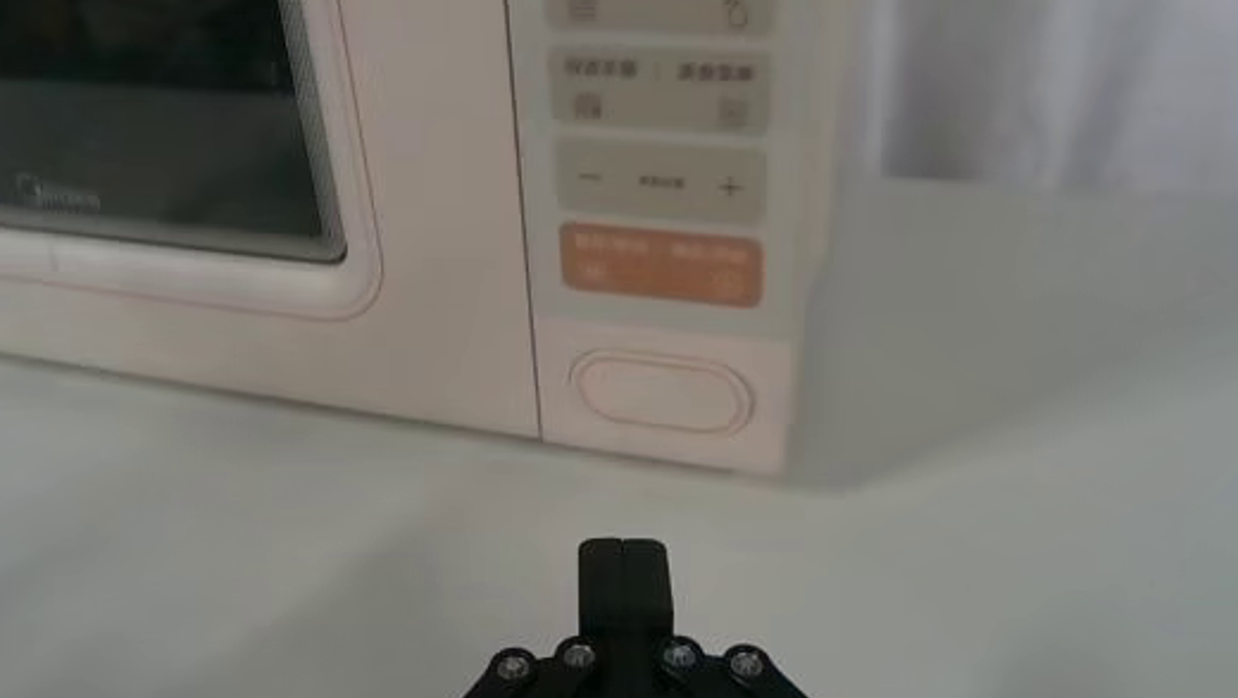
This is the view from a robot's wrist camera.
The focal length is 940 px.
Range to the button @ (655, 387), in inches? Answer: 11.6 in.
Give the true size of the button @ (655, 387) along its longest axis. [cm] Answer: 5.8 cm.
